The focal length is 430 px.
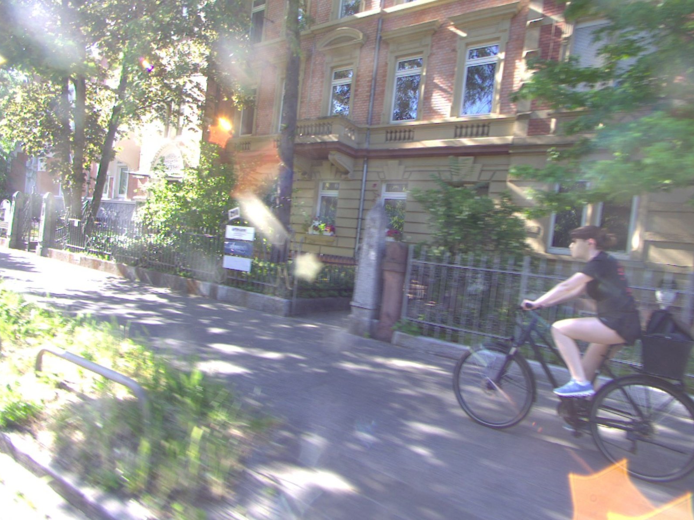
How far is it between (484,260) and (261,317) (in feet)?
12.6

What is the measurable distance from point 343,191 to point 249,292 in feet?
22.4

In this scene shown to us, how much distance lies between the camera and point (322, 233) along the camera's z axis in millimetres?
14325

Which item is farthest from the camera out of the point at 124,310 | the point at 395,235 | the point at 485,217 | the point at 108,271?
the point at 395,235

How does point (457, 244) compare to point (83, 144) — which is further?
point (83, 144)

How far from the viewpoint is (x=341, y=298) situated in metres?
9.14

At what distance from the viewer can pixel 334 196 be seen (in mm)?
14754

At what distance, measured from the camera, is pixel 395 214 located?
14.2 m

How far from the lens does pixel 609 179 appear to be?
4428 mm

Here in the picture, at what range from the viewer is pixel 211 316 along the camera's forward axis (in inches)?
279

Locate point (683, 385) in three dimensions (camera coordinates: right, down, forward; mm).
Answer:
(2287, 822, 2831)

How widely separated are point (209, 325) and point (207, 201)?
21.0ft

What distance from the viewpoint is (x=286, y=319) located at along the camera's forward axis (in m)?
7.44

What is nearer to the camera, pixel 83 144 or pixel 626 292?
pixel 626 292

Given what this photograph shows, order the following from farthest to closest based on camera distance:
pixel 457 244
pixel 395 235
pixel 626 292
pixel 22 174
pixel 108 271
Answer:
pixel 22 174
pixel 395 235
pixel 108 271
pixel 457 244
pixel 626 292

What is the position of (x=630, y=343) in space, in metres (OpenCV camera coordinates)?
(1.99, 0.56, 2.94)

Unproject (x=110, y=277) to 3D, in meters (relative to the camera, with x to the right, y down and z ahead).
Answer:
(-5.86, 0.43, 10.76)

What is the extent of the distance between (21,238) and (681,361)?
1858 cm

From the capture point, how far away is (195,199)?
41.2ft

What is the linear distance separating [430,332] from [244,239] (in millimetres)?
4124

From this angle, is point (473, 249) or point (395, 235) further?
point (395, 235)

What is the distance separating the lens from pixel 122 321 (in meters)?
6.17

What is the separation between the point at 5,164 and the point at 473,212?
35.2 metres
